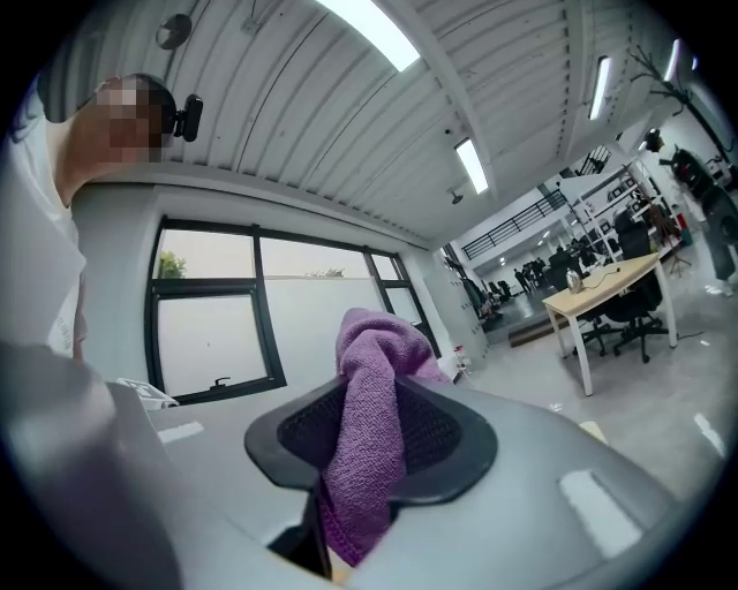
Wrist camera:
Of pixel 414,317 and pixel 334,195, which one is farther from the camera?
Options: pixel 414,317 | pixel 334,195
pixel 414,317
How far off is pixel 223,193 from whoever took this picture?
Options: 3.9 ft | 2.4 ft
3.9 ft
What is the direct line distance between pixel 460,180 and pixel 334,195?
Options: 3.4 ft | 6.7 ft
6.7 ft
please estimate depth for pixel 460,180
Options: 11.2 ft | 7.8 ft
7.8 ft
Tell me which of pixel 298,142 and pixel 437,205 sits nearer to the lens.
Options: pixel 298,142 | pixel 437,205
pixel 298,142
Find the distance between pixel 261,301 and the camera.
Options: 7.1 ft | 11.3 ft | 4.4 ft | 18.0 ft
4.4 ft
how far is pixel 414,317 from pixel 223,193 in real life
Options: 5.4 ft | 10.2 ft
10.2 ft
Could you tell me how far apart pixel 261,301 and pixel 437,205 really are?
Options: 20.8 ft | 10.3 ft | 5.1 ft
10.3 ft
